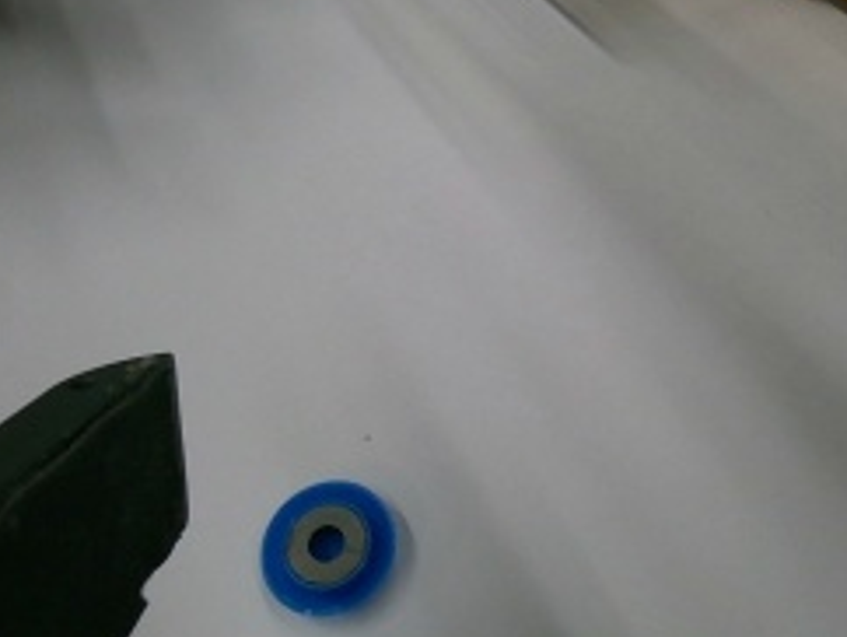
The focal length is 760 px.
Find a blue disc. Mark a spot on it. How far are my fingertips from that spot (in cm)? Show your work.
Where the fingertips would meet: pixel (534, 366), depth ≈ 11.2 cm
Blue disc: pixel (330, 551), depth ≈ 16.7 cm
Ahead = object depth - fingertip depth = 16.7 - 11.2 = 5.5 cm
Right of the fingertips ≈ -4.0 cm
Down from the fingertips ≈ 4.4 cm
Total distance = √(ahead² + right² + down²) = √(5.5² + (-4.0)² + 4.4²) = 8.1 cm
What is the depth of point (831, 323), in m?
0.19
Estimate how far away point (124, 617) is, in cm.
7.6
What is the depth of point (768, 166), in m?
0.22
